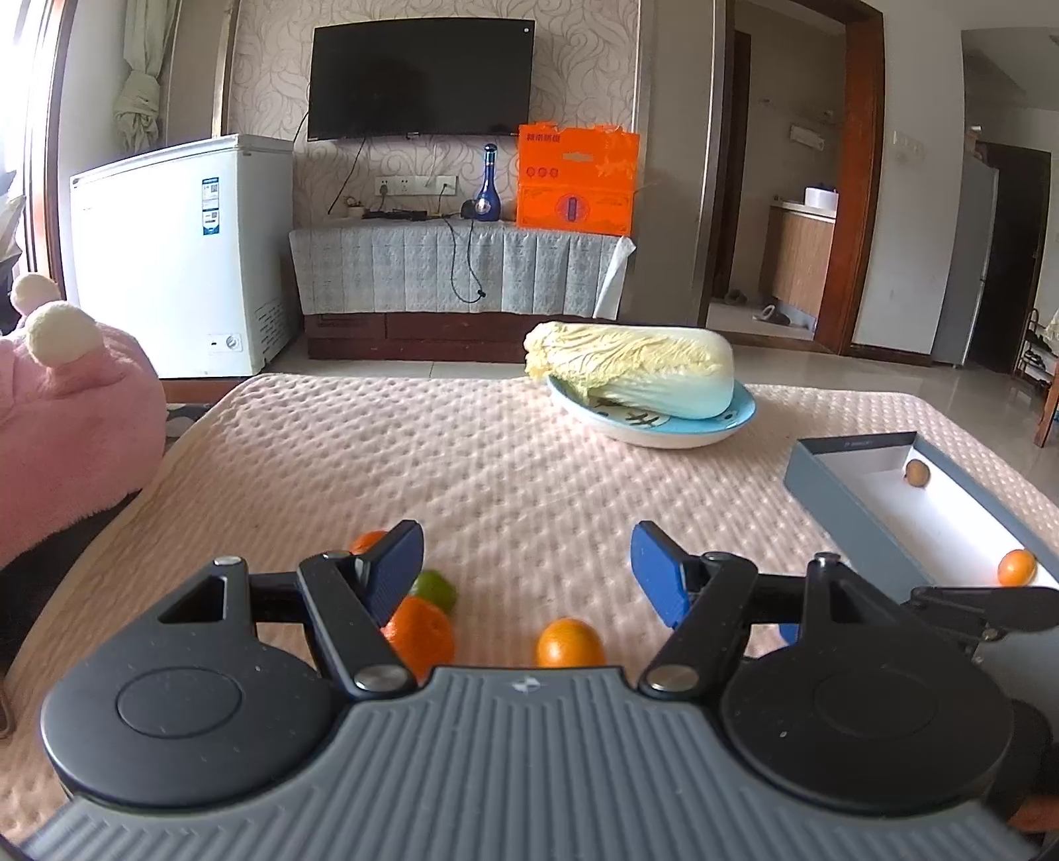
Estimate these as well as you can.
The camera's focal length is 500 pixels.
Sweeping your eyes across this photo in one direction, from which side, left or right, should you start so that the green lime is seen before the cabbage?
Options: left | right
left

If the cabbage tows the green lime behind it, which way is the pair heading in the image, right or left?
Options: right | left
right

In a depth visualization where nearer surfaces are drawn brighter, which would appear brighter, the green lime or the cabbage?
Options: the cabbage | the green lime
the green lime

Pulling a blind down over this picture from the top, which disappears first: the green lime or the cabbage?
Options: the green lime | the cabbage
the cabbage

